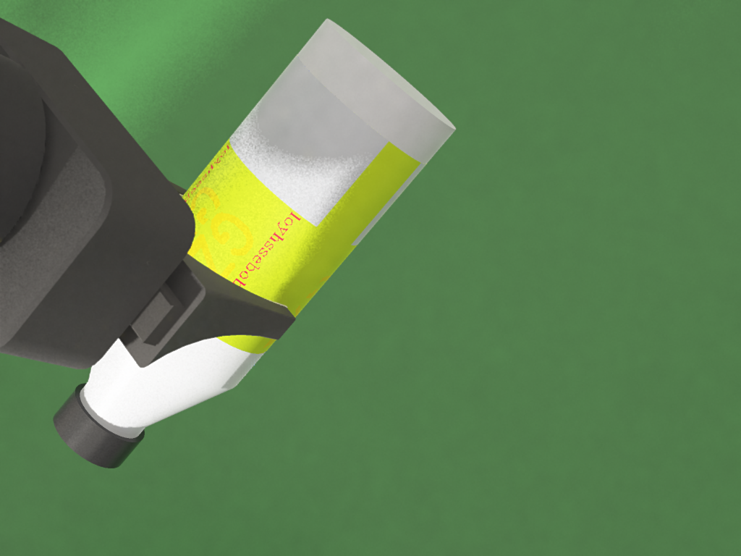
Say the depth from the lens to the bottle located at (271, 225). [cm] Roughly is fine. 38 cm
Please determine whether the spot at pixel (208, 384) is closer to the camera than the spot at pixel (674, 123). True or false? True
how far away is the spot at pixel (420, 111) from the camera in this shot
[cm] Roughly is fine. 37 cm
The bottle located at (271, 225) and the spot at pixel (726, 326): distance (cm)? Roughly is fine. 120 cm
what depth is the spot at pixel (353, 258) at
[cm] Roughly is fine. 155 cm
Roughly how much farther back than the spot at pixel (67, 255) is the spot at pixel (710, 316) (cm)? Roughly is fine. 119 cm
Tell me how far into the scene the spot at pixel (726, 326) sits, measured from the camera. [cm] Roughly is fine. 148 cm
